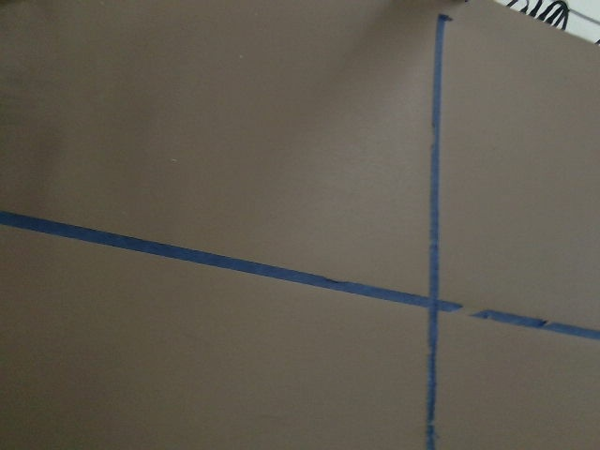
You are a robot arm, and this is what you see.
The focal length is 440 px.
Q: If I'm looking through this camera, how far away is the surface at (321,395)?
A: Estimated at 35.9 cm.
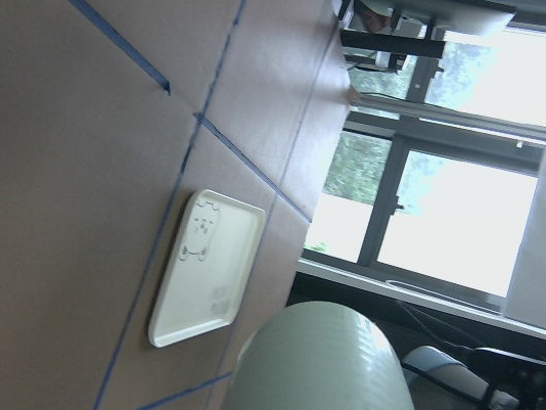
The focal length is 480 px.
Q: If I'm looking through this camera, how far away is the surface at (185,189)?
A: Estimated at 61.6 cm.
